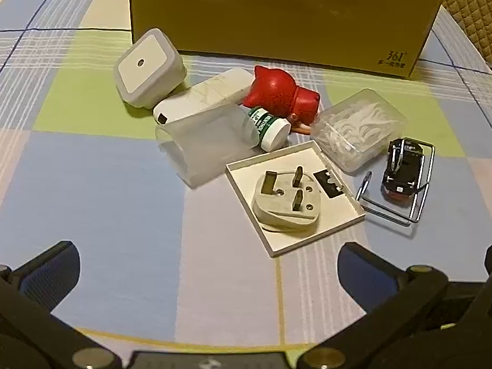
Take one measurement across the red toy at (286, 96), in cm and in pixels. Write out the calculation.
Actual size ~ 6.3 cm
Edges: (253, 83), (318, 109)
Size in the image = sqrt((318 - 253)**2 + (109 - 83)**2) = 70 px
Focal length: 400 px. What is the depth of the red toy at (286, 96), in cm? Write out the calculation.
Distance from the camera = focal length * actual size / size in the image = 400 * 6.3 / 70 = 36.0 cm
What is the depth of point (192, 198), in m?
0.307
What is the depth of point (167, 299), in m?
0.250
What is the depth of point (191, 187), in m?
0.312
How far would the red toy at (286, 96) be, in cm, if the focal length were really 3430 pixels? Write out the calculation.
Distance from the camera = focal length * actual size / size in the image = 3430 * 6.3 / 70 = 308.7 cm
